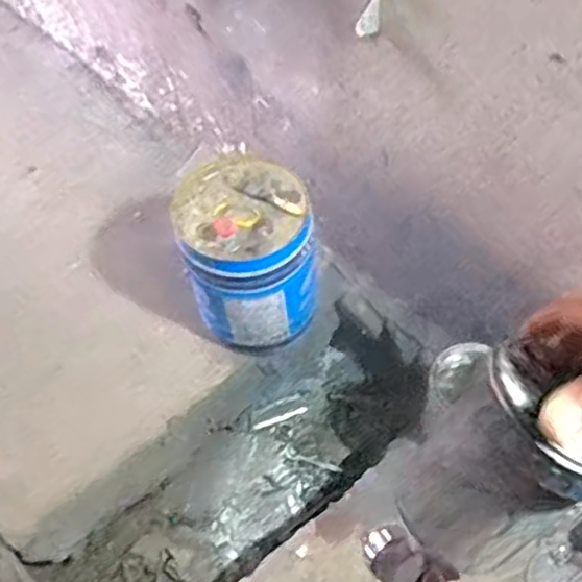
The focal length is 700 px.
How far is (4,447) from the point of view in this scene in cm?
161.1

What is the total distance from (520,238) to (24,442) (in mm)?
1184

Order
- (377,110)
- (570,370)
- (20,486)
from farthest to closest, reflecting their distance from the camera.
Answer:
(20,486) → (377,110) → (570,370)

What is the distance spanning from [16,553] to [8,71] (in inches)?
60.91

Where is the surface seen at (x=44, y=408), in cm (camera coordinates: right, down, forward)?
(-57.9, 28.3, 170.1)

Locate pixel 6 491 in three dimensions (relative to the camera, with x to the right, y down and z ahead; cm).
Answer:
(-61.3, 44.1, 155.2)

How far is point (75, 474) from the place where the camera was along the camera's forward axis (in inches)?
63.98

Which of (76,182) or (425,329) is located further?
(76,182)

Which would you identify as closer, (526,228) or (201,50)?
(526,228)

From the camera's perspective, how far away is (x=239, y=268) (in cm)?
139.7

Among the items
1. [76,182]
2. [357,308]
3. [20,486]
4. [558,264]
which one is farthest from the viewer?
[76,182]

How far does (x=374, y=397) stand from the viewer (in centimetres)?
178.2

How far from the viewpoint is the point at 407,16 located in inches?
43.73

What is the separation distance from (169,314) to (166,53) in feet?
2.18

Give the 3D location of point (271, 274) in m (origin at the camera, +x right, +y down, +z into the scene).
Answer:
(-0.035, -0.029, 1.421)

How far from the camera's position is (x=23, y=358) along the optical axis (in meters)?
1.75

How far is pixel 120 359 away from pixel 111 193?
0.56m

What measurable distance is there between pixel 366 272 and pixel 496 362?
135.6 centimetres

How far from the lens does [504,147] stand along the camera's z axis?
1098 mm

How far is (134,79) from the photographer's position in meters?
2.13

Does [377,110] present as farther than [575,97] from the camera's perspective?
Yes

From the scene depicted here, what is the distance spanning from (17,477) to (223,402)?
0.48m

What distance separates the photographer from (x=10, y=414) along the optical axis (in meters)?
1.67
